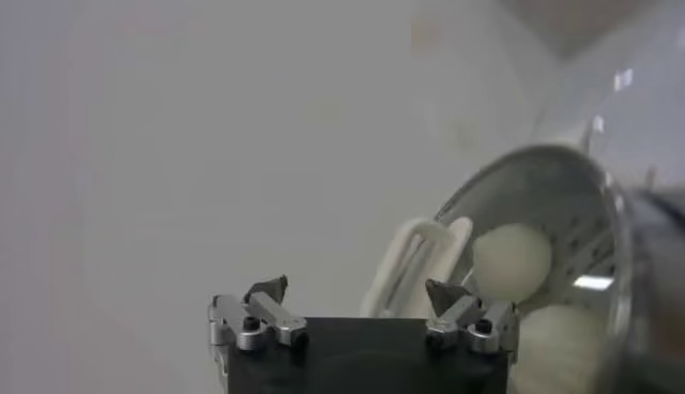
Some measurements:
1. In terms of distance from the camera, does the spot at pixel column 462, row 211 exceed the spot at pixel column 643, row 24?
No
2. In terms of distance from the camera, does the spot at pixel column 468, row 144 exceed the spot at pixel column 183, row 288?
Yes
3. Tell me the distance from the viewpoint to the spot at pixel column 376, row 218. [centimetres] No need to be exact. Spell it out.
Sixty-five centimetres
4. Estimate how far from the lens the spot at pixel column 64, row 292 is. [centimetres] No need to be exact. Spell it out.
Fifty-three centimetres
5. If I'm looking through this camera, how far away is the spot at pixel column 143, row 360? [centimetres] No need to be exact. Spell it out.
Fifty-five centimetres
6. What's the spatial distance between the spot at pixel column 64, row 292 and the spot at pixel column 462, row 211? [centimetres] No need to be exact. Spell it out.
Fifty-nine centimetres
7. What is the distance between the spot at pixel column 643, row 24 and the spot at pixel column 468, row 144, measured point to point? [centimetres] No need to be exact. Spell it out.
Forty centimetres
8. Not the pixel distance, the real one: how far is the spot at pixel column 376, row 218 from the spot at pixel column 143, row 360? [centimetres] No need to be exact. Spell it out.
Forty-four centimetres
